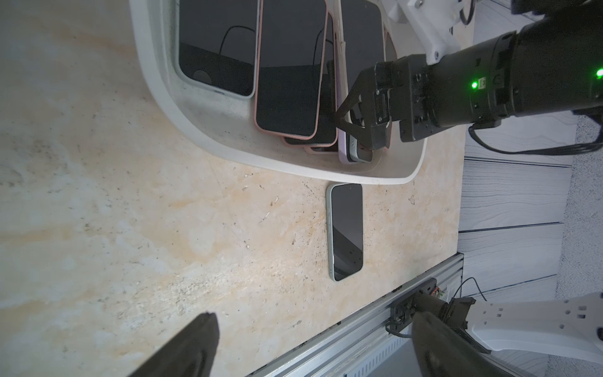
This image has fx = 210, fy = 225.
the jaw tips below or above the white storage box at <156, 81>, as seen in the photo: Below.
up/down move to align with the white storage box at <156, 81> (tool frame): 90 millimetres up.
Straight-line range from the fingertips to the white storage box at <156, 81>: 151 millimetres.
